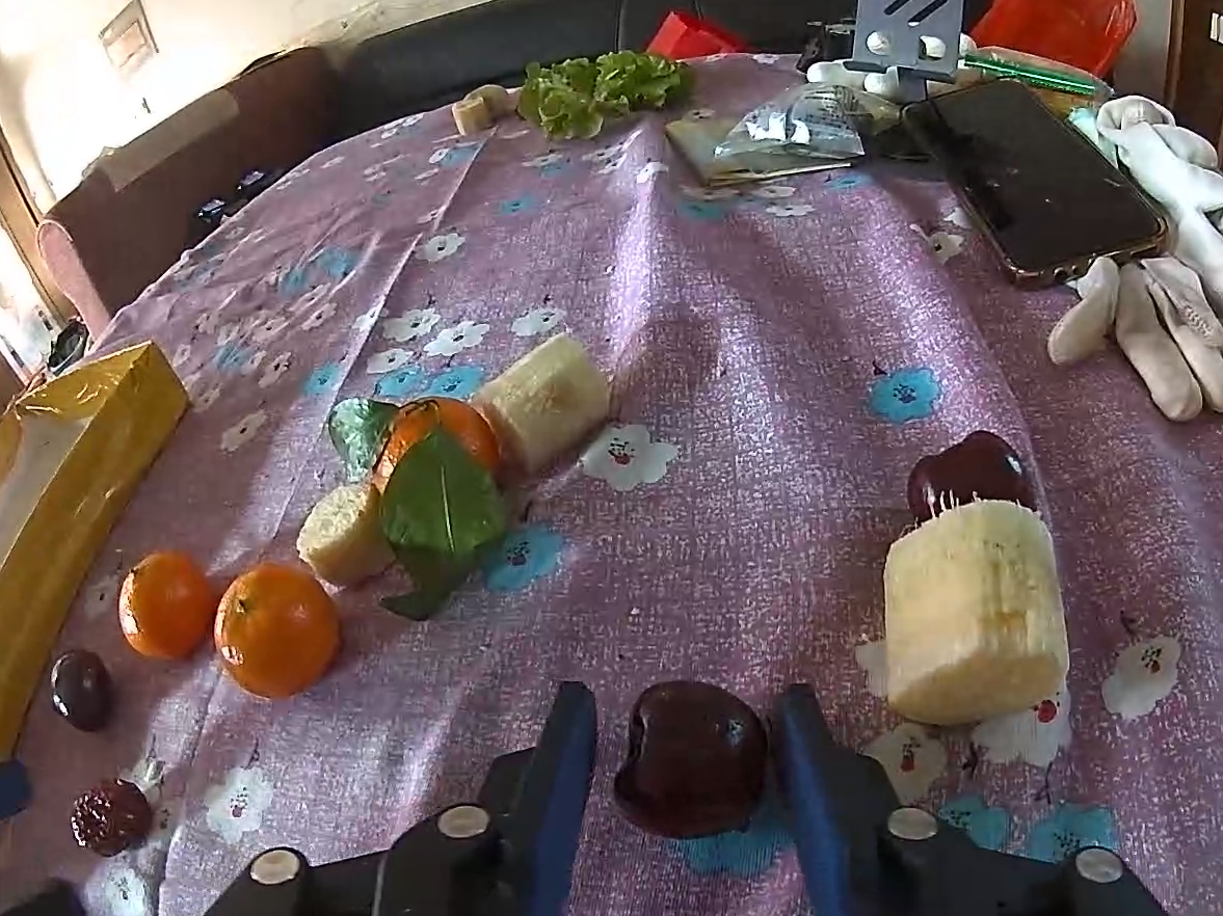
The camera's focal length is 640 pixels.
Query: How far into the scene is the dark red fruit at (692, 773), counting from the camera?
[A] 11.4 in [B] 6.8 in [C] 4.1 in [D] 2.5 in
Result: C
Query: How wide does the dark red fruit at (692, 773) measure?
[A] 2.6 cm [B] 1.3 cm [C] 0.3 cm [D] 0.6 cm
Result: A
